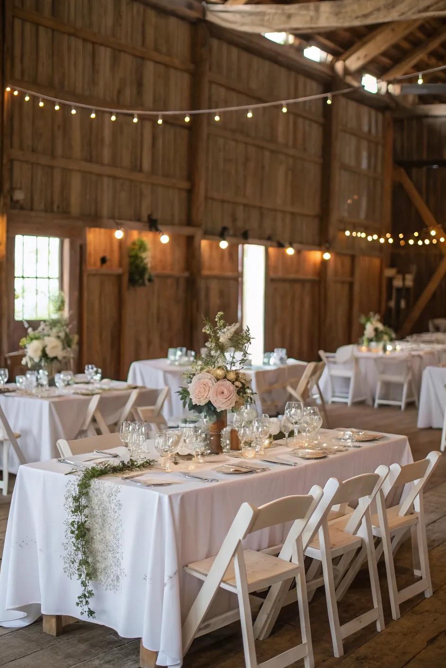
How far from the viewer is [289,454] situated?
168 inches

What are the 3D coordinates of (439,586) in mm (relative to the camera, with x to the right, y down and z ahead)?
(1173, 1374, 4495)

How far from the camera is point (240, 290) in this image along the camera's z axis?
13427 millimetres

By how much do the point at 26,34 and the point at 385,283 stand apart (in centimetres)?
1063

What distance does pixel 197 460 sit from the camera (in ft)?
13.4

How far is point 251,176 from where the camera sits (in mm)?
13436

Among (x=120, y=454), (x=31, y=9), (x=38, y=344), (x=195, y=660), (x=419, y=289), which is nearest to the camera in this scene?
(x=195, y=660)

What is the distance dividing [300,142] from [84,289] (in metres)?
6.23

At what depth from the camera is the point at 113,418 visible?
22.9 ft

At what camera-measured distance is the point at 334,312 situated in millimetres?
16089

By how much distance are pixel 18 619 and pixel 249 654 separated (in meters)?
1.21

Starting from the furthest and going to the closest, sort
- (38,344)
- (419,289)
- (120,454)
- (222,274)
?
1. (419,289)
2. (222,274)
3. (38,344)
4. (120,454)

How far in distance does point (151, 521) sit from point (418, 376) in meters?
8.78

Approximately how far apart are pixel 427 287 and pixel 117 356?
935 centimetres

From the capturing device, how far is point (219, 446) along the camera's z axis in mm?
4298

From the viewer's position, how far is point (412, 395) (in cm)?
1194

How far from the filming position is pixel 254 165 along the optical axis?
13507 millimetres

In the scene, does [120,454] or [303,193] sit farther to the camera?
[303,193]

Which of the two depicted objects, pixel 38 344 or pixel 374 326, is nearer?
pixel 38 344

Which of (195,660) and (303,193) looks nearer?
(195,660)

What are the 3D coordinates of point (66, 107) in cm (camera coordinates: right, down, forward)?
(-188, -274, 1001)

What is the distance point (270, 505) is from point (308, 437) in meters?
1.41

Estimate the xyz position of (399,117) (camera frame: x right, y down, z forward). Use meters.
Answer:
(3.80, -4.66, 17.83)
